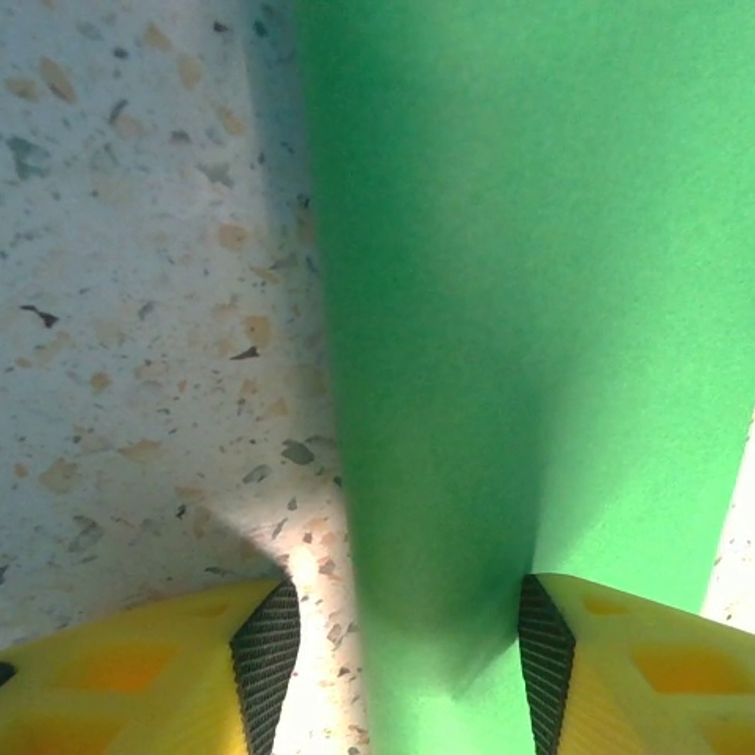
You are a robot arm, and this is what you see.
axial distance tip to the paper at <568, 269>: 1.8 cm
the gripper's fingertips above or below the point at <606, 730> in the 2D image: above
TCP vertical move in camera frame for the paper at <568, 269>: up
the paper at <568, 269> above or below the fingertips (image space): above
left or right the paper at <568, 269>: right
